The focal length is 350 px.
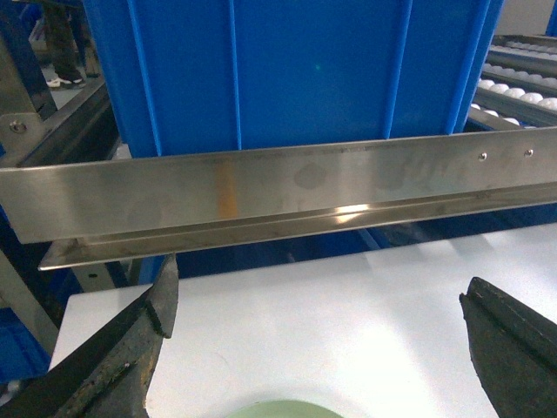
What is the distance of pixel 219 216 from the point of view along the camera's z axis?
325mm

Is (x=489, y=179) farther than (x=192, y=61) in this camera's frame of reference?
Yes

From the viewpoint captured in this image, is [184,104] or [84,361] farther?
[184,104]

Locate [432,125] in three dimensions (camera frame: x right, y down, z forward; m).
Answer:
(0.139, -0.084, 0.329)

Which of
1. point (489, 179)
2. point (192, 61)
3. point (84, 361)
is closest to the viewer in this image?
point (84, 361)

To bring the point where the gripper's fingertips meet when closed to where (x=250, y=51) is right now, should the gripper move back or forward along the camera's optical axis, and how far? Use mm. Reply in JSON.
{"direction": "forward", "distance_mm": 164}

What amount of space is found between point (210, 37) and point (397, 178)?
21.0 cm

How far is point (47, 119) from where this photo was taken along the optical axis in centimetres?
37.9

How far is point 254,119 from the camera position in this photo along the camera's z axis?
11.51 inches

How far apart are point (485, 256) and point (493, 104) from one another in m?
0.344

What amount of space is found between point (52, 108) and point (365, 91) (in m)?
0.347

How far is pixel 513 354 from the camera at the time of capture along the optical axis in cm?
8.3

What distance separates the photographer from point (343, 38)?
273mm

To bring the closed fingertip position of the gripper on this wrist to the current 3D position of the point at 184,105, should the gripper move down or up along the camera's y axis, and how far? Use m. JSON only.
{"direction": "up", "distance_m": 0.109}

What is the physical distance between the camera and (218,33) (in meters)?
0.252

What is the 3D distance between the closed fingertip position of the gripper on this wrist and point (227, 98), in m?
0.218

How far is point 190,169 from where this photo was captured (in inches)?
11.62

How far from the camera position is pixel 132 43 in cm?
24.6

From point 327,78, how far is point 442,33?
102mm

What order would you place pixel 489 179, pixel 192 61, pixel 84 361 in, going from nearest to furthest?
pixel 84 361
pixel 192 61
pixel 489 179

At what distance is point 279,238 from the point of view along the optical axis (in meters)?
0.357

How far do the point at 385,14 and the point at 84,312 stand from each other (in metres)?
0.407

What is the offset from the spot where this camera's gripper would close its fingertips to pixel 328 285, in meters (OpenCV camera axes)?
(0.043, 0.061, 0.316)

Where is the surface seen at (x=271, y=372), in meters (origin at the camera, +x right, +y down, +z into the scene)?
(-0.013, 0.151, 0.333)

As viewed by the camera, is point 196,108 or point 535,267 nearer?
point 196,108

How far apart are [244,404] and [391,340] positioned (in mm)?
161

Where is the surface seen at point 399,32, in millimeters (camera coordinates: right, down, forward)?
(90, -145, 277)
